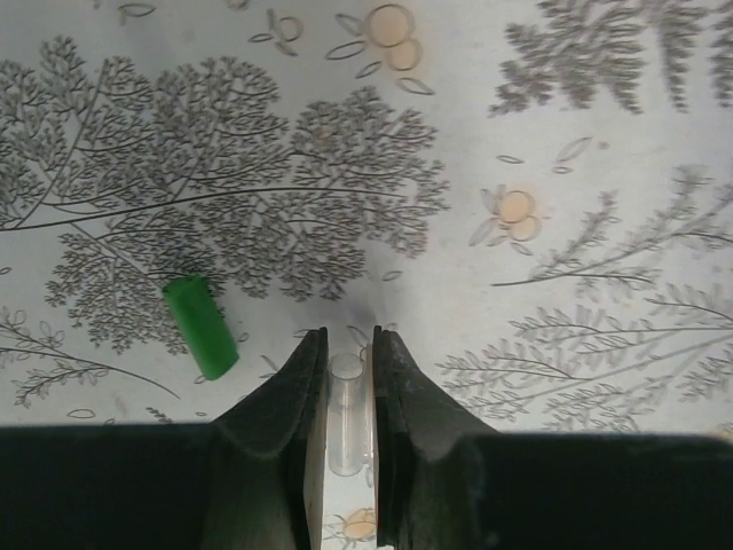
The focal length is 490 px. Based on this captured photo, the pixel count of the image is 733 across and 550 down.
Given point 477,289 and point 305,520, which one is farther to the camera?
point 477,289

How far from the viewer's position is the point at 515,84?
12.9 cm

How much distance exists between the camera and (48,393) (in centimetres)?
15.9

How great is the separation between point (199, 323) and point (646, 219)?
136 mm

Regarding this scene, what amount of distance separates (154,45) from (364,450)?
0.466 ft

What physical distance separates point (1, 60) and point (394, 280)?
115mm

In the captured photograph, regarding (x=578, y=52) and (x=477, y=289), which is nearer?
(x=578, y=52)

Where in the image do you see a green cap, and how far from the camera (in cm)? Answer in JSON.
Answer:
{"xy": [201, 327], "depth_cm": 14.4}

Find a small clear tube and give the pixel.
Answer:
(346, 413)

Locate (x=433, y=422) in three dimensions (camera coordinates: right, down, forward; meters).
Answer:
(0.011, 0.024, 0.079)

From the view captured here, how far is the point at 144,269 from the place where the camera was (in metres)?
0.143

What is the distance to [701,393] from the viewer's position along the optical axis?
0.177 m

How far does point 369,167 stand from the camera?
0.135 metres

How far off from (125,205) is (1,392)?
8.1 cm

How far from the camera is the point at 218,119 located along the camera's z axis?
0.418 ft

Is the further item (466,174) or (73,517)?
(466,174)

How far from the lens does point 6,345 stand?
0.494 ft

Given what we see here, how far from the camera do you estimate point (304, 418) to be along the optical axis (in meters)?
0.081

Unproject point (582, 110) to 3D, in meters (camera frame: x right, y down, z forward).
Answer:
(0.058, -0.044, 0.133)
